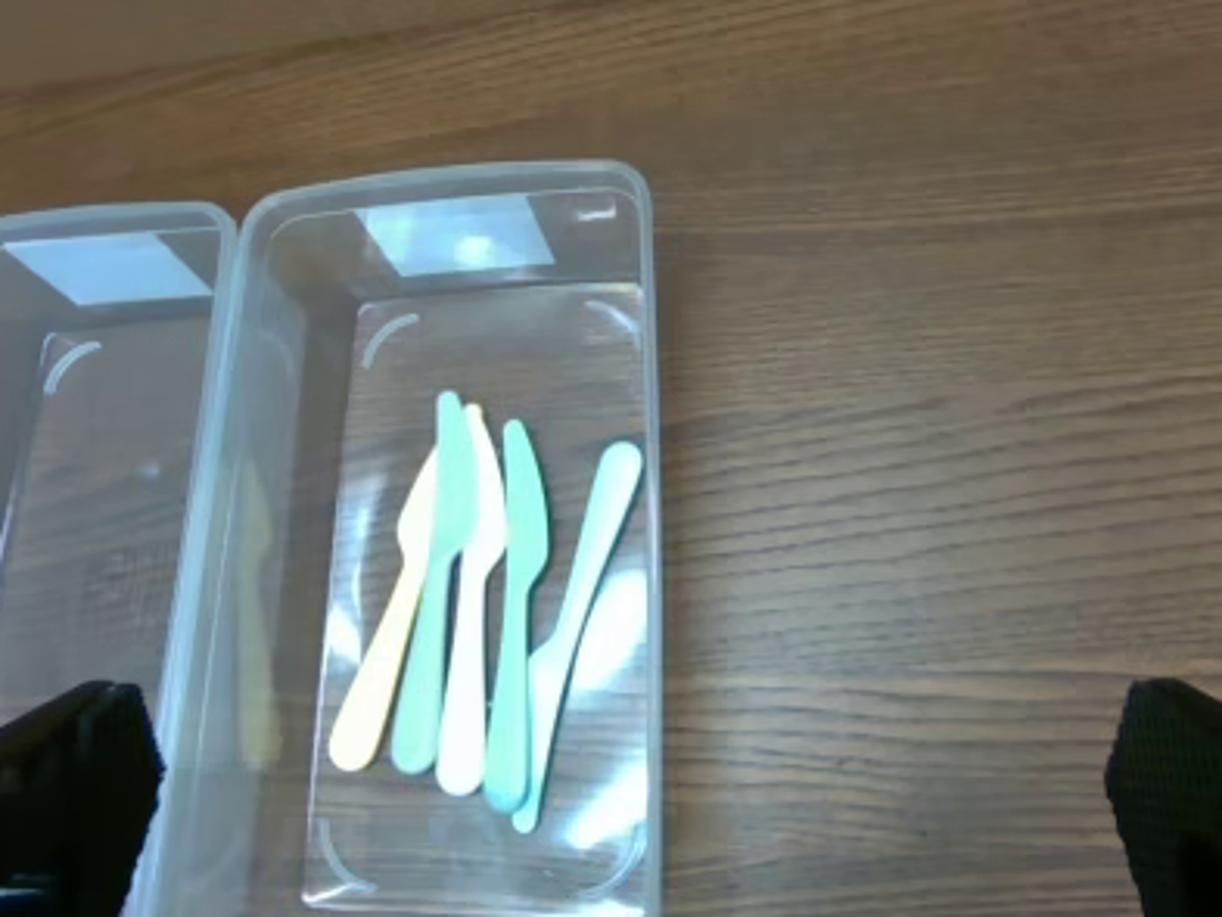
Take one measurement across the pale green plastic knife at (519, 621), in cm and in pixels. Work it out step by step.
Physical span ≈ 16.3 cm
Edges: (509, 813), (529, 443)
Span in pixels = sqrt((529 - 509)^2 + (813 - 443)^2) = 371 px
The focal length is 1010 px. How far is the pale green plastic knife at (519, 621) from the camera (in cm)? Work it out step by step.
Depth = focal length * physical span / span in pixels = 1010 * 16.3 / 371 = 44.4 cm
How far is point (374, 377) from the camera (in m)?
0.52
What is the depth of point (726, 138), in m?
0.54
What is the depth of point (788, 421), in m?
0.48
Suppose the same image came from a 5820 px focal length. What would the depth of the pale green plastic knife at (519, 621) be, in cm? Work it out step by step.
Depth = focal length * physical span / span in pixels = 5820 * 16.3 / 371 = 255.7 cm
